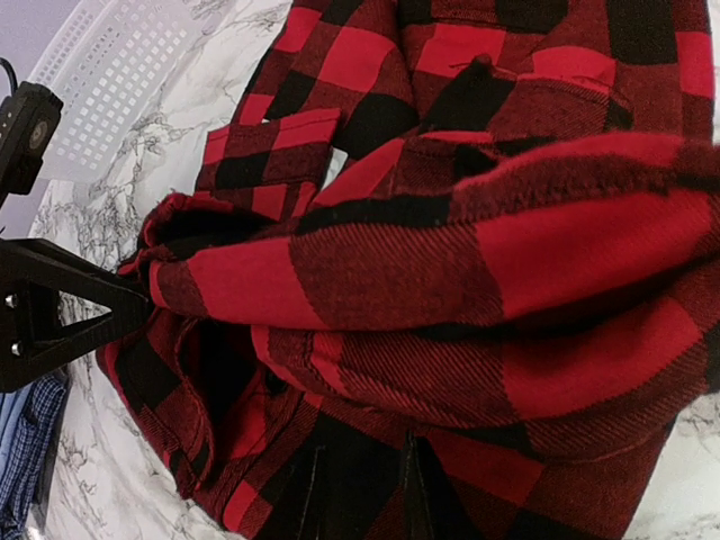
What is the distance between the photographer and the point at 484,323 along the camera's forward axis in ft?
0.222

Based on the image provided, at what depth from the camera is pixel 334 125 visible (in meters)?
0.174

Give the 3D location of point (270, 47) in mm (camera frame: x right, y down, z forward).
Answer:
(-55, -150, 232)

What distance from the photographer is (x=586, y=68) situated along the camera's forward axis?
125 mm

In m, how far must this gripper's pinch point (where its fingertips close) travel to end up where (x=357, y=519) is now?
0.034

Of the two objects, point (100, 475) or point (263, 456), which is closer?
point (263, 456)

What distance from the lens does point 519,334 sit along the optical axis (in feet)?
0.232

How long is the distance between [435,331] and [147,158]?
314 millimetres

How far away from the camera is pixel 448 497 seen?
6.5 cm

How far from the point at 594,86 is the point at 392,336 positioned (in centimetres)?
11.5

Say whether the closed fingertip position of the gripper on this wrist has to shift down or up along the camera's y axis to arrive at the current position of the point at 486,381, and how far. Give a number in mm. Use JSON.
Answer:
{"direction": "up", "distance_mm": 30}

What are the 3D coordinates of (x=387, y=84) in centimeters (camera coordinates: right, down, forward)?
(1.8, -8.8, 17.3)

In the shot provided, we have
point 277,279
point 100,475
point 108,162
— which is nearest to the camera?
point 277,279

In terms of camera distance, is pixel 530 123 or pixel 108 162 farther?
pixel 108 162

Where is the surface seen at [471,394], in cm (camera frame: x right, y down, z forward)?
(2.4, 2.5, 7.2)

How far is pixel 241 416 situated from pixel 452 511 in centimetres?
10.7

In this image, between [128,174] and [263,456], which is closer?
[263,456]

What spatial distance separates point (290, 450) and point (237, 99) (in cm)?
23.5

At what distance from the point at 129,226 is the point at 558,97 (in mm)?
303

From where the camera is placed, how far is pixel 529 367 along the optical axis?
0.067 metres

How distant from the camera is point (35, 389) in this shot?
24.6 cm

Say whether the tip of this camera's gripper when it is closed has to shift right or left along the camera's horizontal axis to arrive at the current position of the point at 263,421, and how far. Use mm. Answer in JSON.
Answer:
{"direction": "left", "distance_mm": 35}

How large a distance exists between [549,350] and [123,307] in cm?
16.6

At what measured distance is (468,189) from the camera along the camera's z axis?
0.063 m

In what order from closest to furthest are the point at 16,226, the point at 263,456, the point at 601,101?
1. the point at 601,101
2. the point at 263,456
3. the point at 16,226

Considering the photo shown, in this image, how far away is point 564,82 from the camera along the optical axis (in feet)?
0.383

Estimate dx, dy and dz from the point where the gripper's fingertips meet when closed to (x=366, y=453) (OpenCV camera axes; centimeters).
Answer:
(0.4, 1.1, 2.7)
